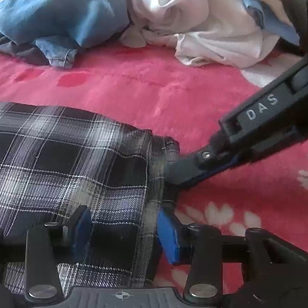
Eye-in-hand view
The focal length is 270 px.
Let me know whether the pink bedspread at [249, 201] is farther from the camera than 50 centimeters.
no
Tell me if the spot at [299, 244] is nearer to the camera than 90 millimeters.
no
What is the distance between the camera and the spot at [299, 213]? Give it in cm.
About 19.7 centimeters.
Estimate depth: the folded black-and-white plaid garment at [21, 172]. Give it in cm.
It's about 16.7 centimeters away.
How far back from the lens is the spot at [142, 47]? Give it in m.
Roughly 0.433 meters from the viewpoint.
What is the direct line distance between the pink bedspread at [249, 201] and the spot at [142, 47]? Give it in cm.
approx 32.9 centimeters
